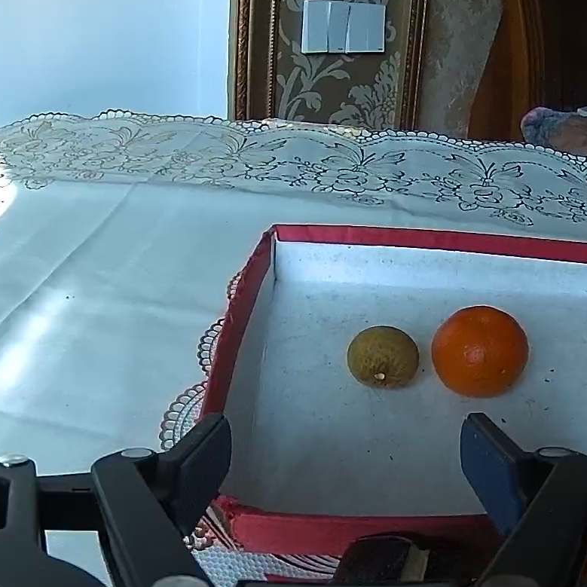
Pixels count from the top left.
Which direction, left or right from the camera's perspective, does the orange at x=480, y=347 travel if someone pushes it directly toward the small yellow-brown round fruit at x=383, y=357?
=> left
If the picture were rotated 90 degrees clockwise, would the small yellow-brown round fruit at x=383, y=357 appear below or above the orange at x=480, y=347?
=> above
